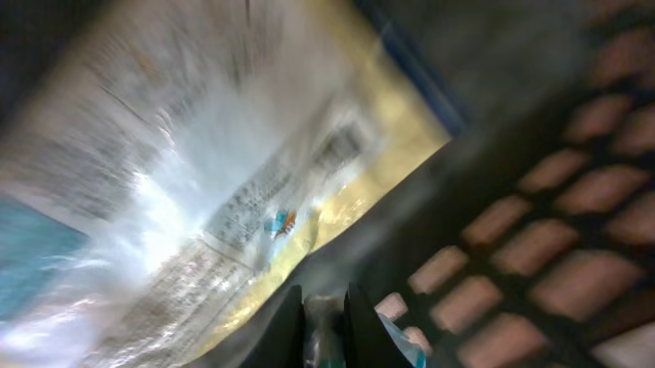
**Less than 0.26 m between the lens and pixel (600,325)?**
Yes

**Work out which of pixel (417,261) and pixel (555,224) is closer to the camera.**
pixel (555,224)

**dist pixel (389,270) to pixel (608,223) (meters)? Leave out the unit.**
0.099

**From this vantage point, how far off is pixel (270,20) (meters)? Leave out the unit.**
0.139

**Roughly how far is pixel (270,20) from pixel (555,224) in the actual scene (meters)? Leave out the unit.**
0.146

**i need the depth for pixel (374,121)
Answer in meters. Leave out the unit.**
0.160

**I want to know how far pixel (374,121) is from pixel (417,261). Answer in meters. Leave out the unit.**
0.077

